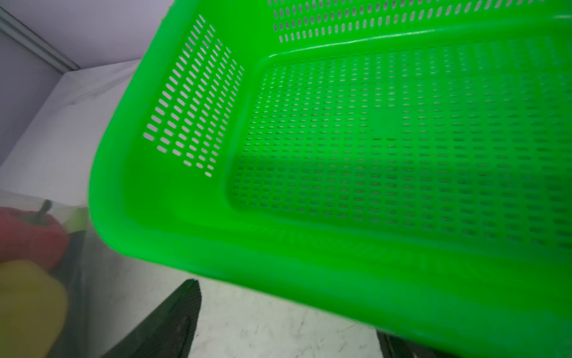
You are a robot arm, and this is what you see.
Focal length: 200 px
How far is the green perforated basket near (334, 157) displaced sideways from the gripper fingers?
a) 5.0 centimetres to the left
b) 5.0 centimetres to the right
b) 5.0 centimetres to the right

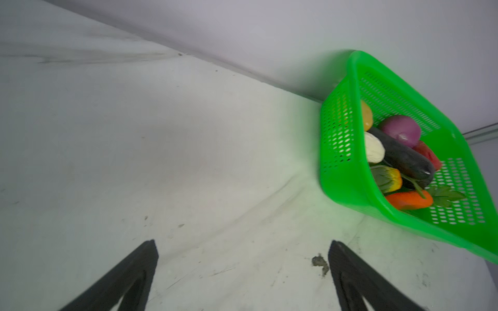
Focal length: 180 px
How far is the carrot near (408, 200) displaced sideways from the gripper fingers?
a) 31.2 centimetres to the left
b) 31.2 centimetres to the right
b) 31.2 centimetres to the right

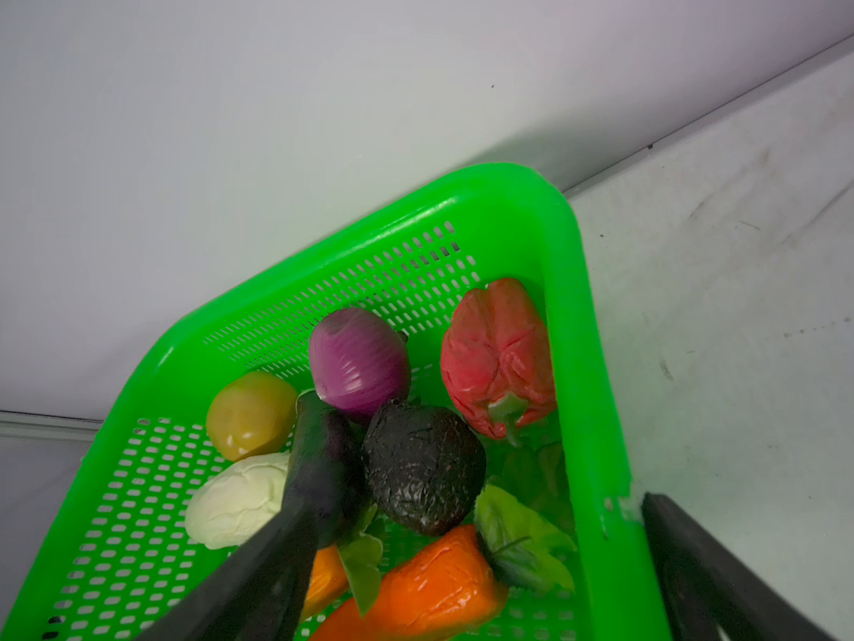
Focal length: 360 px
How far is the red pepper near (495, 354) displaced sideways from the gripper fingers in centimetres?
1.2 centimetres to the right

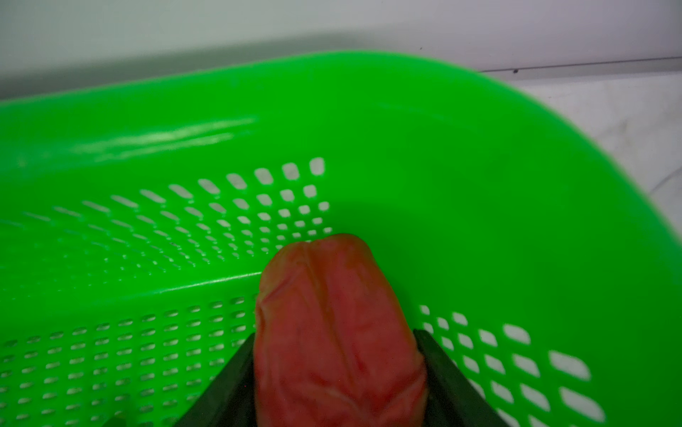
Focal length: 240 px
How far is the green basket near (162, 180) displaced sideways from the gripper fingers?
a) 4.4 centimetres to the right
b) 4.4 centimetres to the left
b) 4.4 centimetres to the left

